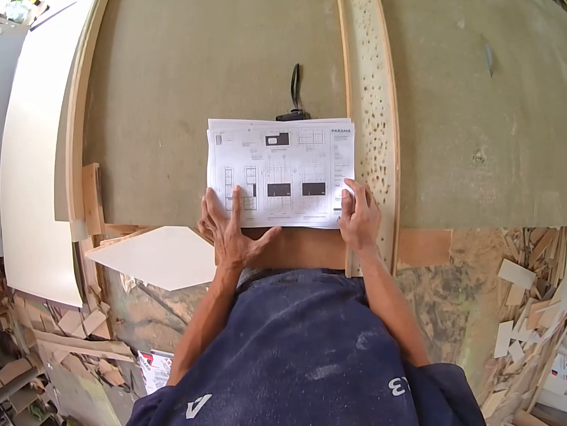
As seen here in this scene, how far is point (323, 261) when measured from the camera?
0.579 m

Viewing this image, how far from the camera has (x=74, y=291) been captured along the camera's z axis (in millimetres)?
1235

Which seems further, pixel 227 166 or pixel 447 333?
pixel 447 333

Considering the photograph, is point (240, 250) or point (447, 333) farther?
point (447, 333)

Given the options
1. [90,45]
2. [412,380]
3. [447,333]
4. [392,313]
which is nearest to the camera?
[412,380]

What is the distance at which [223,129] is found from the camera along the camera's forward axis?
521mm

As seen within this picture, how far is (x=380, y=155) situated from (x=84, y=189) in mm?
730

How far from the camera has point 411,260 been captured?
1.841 feet

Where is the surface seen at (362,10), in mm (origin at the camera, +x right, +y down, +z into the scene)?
(200, -513, 507)

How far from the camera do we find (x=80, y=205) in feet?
1.760

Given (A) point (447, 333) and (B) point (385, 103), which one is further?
(A) point (447, 333)

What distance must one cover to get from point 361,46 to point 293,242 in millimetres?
485

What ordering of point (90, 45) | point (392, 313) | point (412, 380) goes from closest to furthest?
point (412, 380) → point (392, 313) → point (90, 45)

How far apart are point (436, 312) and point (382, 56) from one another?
4.755 ft

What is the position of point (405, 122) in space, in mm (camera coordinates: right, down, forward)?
(282, -208, 543)

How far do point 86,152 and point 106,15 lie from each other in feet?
1.509

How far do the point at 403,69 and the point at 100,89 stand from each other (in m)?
0.800

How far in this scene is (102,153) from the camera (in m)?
0.568

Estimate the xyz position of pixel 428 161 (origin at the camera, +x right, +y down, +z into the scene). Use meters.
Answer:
(0.338, -0.120, 0.545)

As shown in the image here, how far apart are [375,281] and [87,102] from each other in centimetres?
84.9

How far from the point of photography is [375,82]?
52.4cm

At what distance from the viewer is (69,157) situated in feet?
1.653

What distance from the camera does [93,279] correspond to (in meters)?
1.311
